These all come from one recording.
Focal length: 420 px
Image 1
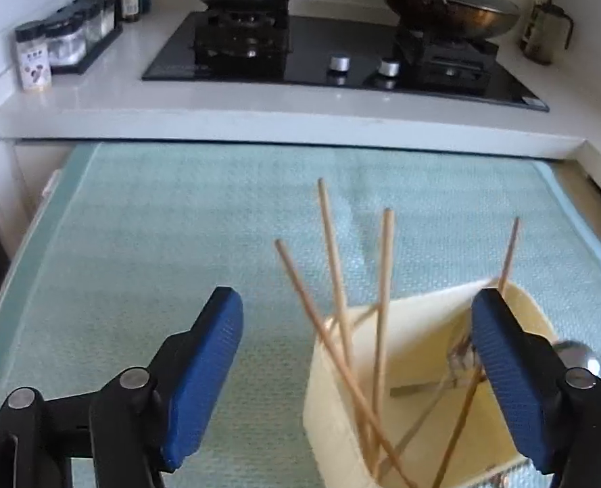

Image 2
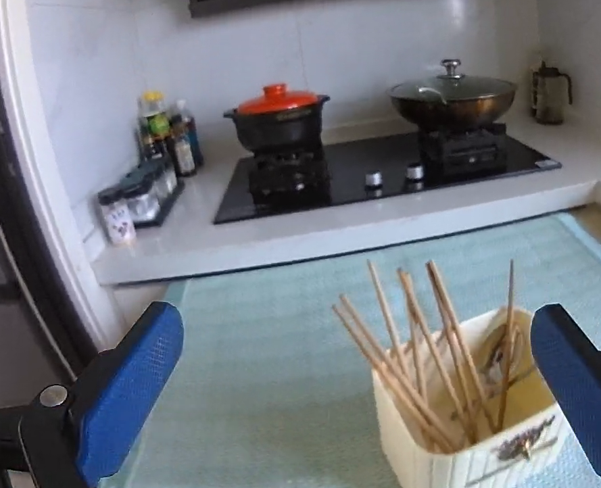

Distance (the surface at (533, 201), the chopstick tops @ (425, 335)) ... 510 millimeters
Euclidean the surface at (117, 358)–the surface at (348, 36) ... 1204 millimeters
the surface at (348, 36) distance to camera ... 1103 millimeters
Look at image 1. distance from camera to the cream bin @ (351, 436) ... 205 millimeters
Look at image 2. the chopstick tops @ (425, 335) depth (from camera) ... 357 millimeters
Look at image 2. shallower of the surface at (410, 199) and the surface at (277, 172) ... the surface at (410, 199)
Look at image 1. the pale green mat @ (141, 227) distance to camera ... 470 millimeters
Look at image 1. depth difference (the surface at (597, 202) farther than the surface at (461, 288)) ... 307 millimeters
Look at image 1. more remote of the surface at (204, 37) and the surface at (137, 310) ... the surface at (204, 37)
